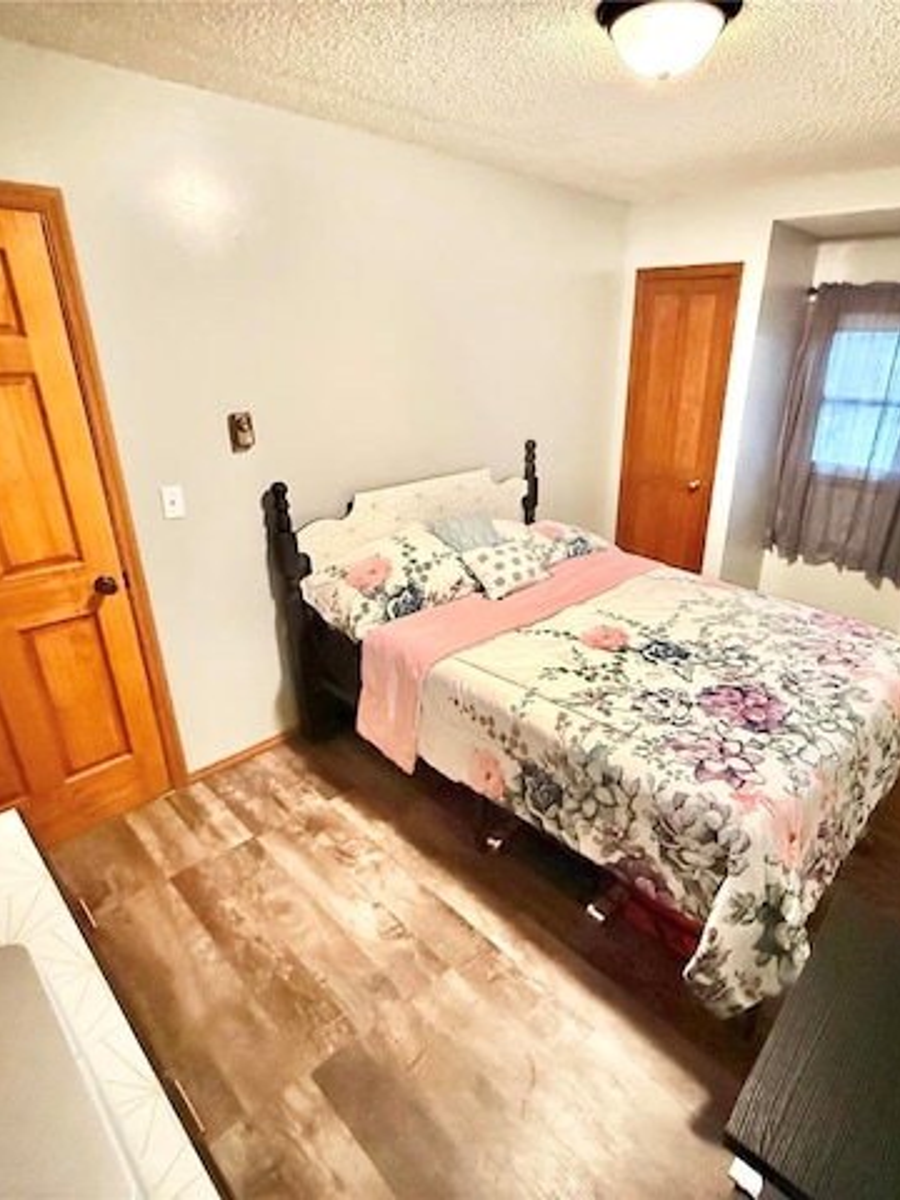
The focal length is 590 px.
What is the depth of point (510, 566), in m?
2.592
